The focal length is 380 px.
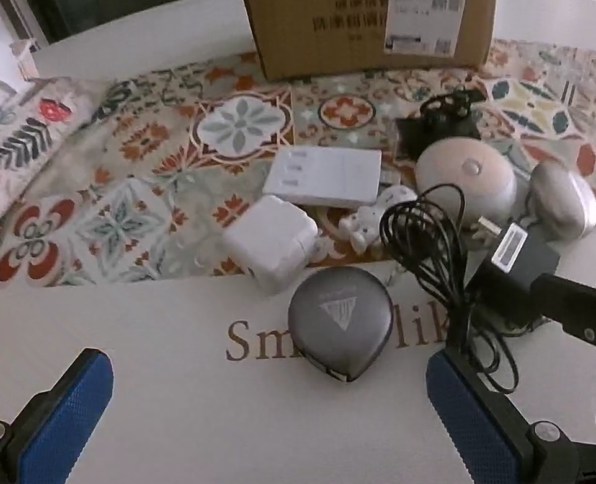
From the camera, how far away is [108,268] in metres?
0.250

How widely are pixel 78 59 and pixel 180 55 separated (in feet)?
0.762

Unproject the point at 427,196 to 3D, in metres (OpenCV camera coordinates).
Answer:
(0.082, -0.029, 0.230)

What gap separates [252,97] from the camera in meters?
0.343

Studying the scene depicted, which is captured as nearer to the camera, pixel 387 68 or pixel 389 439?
pixel 389 439

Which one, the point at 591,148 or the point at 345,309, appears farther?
the point at 591,148

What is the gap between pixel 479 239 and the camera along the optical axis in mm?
220

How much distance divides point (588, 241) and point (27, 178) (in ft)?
1.606

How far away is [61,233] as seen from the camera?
27.6cm

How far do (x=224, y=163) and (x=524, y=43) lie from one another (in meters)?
0.403

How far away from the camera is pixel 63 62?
0.511m

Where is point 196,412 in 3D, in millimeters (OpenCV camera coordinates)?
(-54, 93, 188)

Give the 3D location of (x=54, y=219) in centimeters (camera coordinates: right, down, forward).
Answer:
(-21.4, -2.0, 28.8)

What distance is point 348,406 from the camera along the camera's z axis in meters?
0.182

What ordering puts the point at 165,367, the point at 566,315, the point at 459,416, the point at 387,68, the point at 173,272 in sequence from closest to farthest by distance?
the point at 459,416
the point at 566,315
the point at 165,367
the point at 173,272
the point at 387,68

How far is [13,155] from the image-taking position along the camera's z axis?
0.289 metres

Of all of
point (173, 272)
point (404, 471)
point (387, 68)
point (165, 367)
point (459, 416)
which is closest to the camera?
point (459, 416)

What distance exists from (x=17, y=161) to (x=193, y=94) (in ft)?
0.633

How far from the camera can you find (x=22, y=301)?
242 mm

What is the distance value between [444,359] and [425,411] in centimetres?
9.2

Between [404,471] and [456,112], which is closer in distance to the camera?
[404,471]

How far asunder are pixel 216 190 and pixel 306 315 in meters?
0.135

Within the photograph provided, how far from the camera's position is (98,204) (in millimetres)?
285
